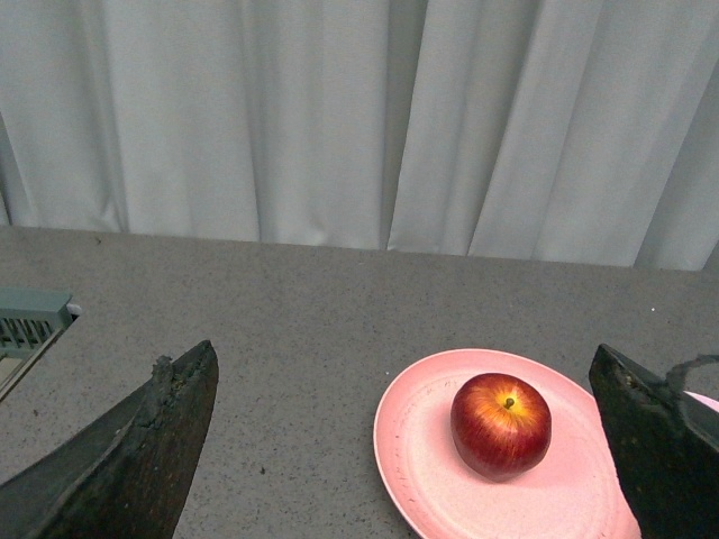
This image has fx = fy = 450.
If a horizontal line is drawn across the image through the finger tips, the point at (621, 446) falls below it.
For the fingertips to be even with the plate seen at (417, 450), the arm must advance 7.3 in.
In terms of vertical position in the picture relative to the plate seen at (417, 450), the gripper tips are further up.
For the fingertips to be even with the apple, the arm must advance 6.3 in.
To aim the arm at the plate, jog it 1.6 in right and 10.3 in down.
